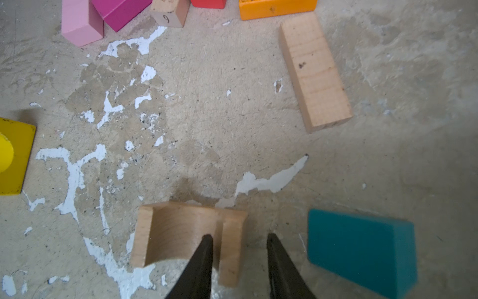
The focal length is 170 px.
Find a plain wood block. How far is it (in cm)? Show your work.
Location: (169, 13)
Opposite edges: (150, 13), (187, 13)
Apparent span = 187 - 150 = 37 px
True span ~ 3.0 cm
Depth = focal length * true span / apparent span = 170 * 3.0 / 37 = 13.8 cm
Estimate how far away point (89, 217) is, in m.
0.131
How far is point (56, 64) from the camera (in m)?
0.165
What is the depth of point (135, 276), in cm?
11.7
